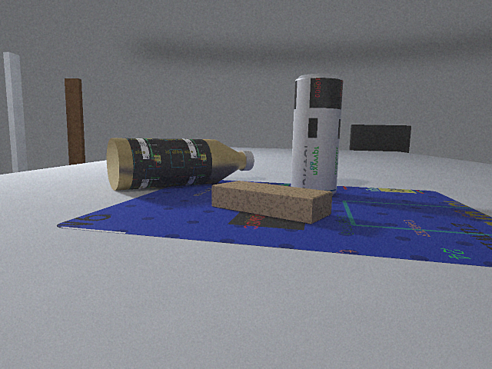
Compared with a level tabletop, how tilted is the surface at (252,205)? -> Approximately 90°.
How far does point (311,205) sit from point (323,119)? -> Approximately 0.137 metres.
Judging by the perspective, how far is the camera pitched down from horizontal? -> Approximately 8°.
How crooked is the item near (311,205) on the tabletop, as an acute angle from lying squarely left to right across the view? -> Approximately 34°.
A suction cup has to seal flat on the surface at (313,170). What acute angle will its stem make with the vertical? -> Approximately 90°.
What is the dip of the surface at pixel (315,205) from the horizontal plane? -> Approximately 90°.
